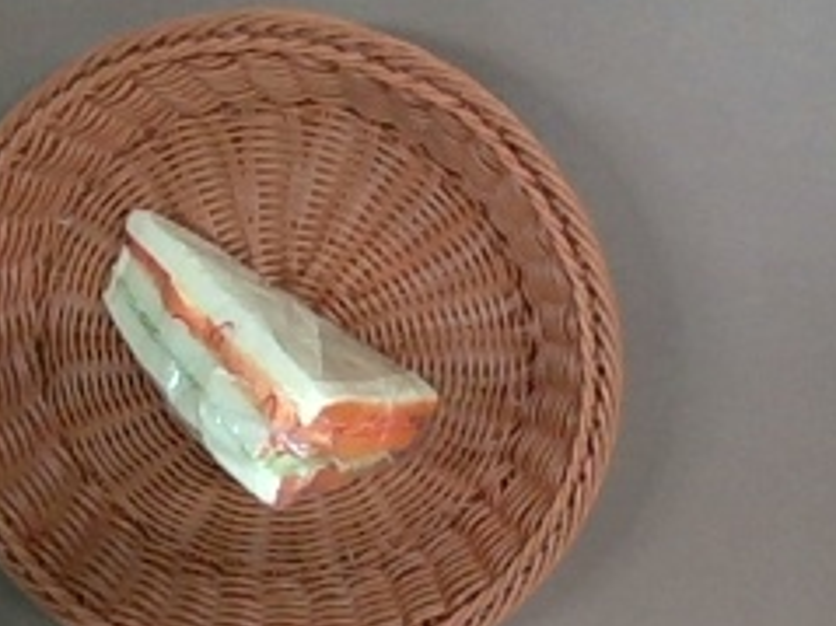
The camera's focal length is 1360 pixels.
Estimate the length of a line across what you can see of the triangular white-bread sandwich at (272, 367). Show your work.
True span ≈ 14.2 cm
Edge pixels: (116, 267), (396, 447)
Span in the image = √((396 - 116)² + (447 - 267)²) = 333 px
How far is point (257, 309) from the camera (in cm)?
52.6
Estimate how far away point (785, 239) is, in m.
0.612
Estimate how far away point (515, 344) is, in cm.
60.6
